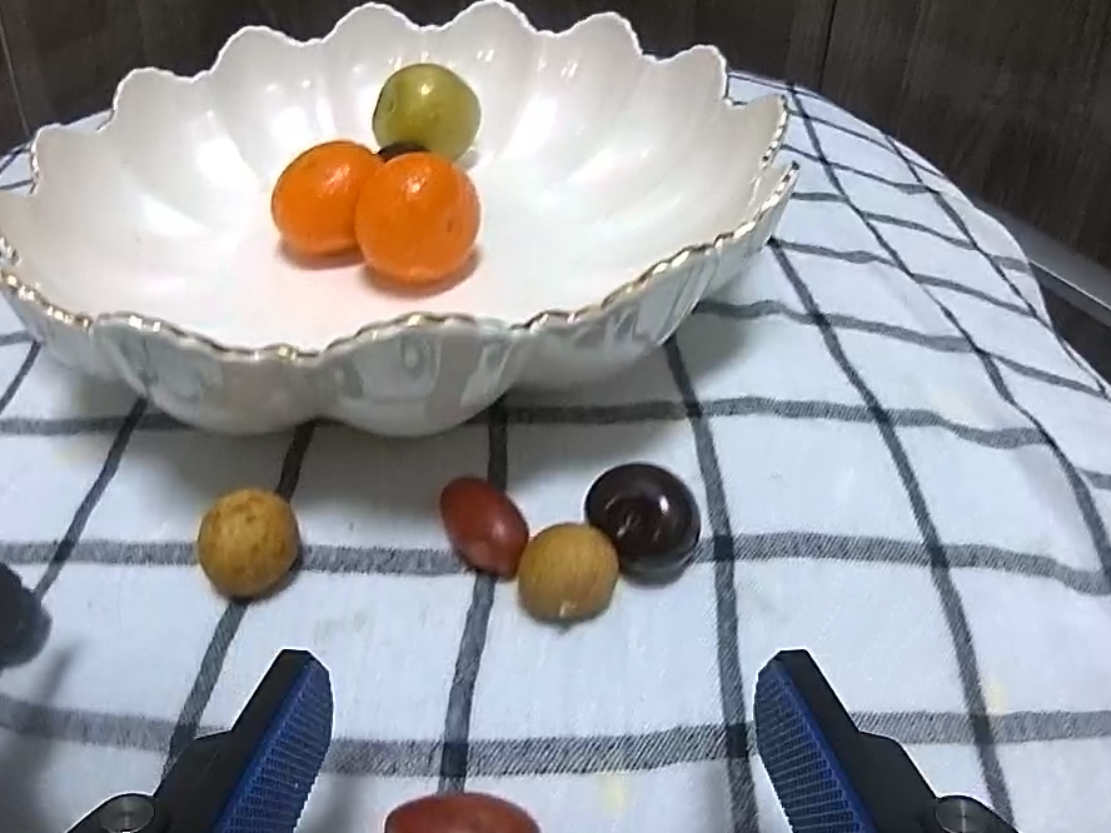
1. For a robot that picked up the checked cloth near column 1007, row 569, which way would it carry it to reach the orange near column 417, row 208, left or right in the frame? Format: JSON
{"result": "left"}
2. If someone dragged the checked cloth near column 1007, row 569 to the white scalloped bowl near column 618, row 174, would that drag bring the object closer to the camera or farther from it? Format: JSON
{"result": "farther"}
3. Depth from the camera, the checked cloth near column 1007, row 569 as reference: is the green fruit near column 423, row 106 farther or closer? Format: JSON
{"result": "farther"}
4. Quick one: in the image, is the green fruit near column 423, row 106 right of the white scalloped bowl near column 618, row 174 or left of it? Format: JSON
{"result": "left"}
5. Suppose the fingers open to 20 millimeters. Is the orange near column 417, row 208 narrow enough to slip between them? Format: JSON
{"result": false}
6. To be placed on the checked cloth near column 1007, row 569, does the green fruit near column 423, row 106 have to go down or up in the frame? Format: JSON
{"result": "down"}
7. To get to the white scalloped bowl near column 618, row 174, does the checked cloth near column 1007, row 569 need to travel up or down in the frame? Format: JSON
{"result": "up"}
